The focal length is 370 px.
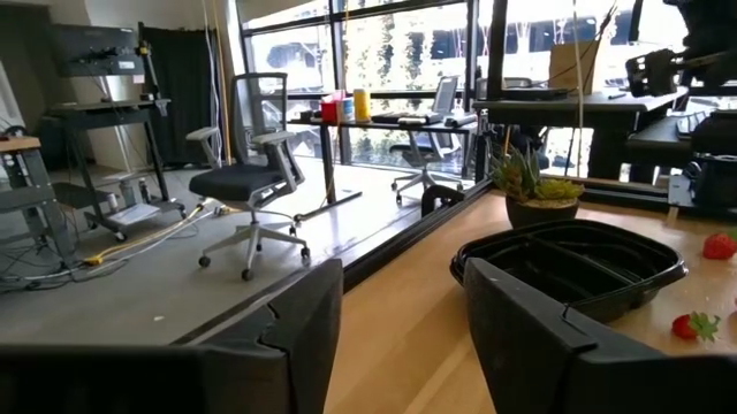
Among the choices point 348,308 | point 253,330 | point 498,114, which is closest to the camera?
point 253,330

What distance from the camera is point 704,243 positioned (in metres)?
0.50

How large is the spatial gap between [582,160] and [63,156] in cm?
398.4

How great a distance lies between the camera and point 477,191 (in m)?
0.72

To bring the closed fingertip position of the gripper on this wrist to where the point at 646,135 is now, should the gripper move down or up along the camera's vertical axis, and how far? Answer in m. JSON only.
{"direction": "up", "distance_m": 0.207}

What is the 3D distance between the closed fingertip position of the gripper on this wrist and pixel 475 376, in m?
0.25

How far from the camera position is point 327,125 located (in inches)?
103.92

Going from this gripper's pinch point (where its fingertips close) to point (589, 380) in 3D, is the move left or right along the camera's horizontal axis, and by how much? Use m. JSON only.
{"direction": "right", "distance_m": 0.021}

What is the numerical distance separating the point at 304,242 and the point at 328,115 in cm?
89.2

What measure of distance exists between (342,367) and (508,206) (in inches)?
14.17

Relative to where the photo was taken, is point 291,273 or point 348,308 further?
point 291,273

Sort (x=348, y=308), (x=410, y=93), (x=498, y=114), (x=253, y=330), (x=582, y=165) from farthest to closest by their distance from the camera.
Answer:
(x=410, y=93)
(x=498, y=114)
(x=582, y=165)
(x=348, y=308)
(x=253, y=330)

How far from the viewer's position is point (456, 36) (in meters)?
3.23

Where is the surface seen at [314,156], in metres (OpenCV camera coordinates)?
(-0.554, -0.523, 3.620)

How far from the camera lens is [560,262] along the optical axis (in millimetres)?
429

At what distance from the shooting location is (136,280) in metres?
2.21

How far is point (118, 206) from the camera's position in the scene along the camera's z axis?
307.2 cm

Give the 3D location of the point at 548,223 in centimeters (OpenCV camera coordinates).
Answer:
(22.9, 1.7, 48.2)

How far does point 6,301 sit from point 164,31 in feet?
8.68

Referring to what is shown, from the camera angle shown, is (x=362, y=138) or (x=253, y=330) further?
(x=362, y=138)

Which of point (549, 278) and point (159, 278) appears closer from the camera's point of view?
point (549, 278)

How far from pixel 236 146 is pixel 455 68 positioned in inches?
82.64

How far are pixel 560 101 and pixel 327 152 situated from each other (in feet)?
7.21

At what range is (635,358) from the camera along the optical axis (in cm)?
5.1

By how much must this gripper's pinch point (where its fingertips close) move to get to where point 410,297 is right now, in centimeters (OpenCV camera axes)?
(3.4, 8.1, 32.2)

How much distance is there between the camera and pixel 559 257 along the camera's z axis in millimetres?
432

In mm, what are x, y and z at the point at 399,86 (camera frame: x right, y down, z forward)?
(257, -1184, 3551)
